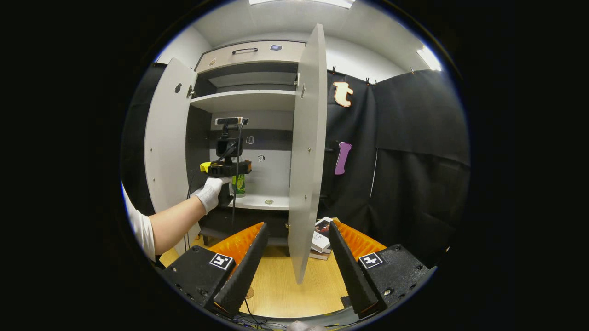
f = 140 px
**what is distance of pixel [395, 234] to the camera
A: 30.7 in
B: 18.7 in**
A

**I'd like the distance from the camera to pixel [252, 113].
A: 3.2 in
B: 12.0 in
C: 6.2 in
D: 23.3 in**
D

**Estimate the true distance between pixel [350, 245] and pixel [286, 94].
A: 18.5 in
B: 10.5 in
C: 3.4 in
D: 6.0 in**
A

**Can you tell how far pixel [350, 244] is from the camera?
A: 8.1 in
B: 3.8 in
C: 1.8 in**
B

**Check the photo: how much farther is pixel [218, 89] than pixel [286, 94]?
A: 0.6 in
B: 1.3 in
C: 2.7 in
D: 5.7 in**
D

